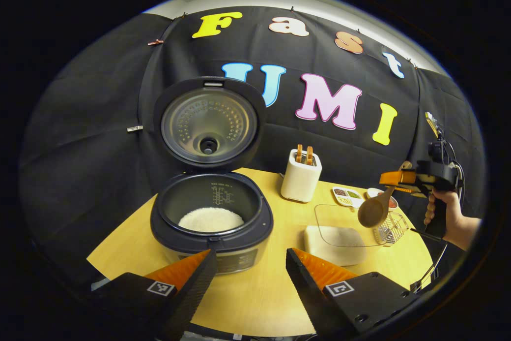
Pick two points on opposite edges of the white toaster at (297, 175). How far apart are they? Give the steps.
Real size ≈ 12.2 cm
Opposite edges: (285, 172), (318, 180)
Apparent size = sqrt((318 - 285)^2 + (180 - 172)^2) = 34 px
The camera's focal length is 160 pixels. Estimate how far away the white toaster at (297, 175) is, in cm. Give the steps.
Distance = focal length * real size / apparent size = 160 * 12.2 / 34 = 57.4 cm
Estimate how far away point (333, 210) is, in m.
0.539
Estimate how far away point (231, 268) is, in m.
0.244
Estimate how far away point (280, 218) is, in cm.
49.2
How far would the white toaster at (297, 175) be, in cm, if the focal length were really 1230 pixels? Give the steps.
Distance = focal length * real size / apparent size = 1230 * 12.2 / 34 = 441.4 cm
